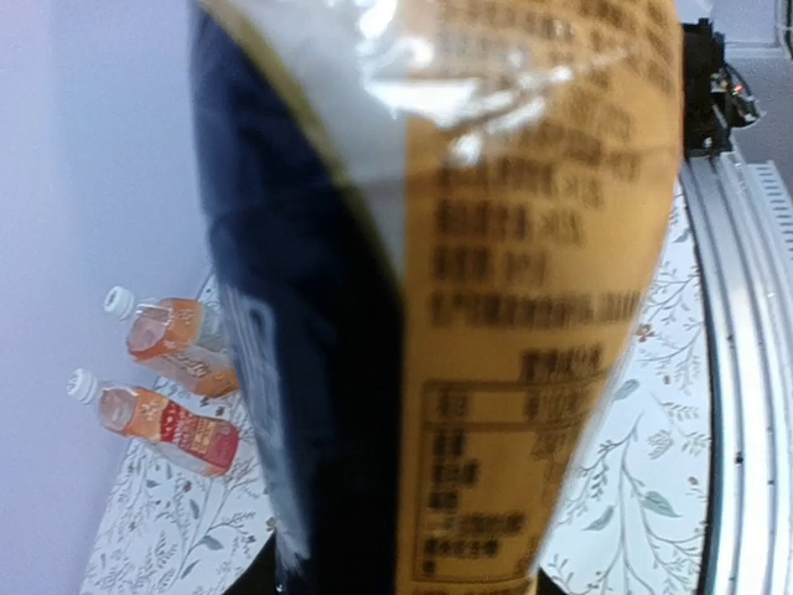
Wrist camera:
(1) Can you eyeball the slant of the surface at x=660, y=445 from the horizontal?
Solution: roughly 0°
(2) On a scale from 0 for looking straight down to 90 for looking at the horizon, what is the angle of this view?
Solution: roughly 44°
